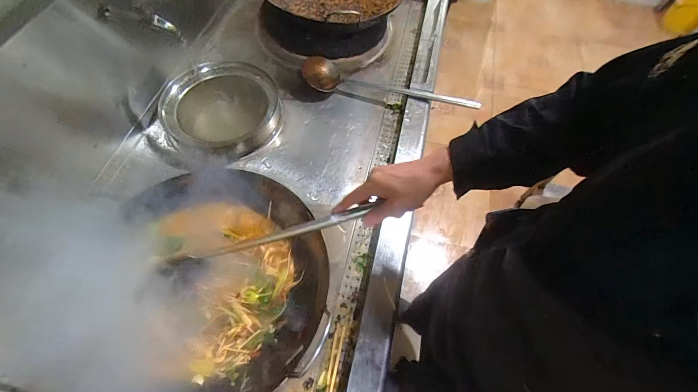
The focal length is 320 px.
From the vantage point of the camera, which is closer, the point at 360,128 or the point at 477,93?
the point at 360,128

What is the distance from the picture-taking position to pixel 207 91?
889 millimetres

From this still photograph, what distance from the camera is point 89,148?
77.7 cm

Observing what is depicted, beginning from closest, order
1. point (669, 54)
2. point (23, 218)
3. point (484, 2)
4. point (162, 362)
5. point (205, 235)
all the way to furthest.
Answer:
point (669, 54) → point (162, 362) → point (205, 235) → point (23, 218) → point (484, 2)

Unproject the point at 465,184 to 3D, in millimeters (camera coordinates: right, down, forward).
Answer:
(169, -17, 466)

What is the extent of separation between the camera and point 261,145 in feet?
2.801

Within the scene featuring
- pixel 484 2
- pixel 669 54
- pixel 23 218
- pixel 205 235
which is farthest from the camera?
pixel 484 2

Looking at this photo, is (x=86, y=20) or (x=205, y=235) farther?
(x=86, y=20)

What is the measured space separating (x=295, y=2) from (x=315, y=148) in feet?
1.471

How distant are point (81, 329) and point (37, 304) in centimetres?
10.5

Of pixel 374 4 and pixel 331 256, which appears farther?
pixel 374 4

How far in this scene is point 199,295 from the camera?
58.9cm

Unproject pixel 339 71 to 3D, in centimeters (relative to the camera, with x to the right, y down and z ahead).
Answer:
(-2.8, -37.5, 96.7)

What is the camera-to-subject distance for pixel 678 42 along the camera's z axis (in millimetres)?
320

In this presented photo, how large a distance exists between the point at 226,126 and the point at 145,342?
1.962 ft

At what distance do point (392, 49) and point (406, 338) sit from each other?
1086 millimetres

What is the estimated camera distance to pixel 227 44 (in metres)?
1.087

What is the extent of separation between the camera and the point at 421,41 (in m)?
1.001

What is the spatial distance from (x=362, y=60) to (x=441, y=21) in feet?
1.016

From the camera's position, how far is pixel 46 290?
2.359ft

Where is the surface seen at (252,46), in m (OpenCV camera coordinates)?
(-0.339, -0.529, 1.132)

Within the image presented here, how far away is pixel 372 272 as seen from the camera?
2.222 feet

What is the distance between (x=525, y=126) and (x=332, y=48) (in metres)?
0.767
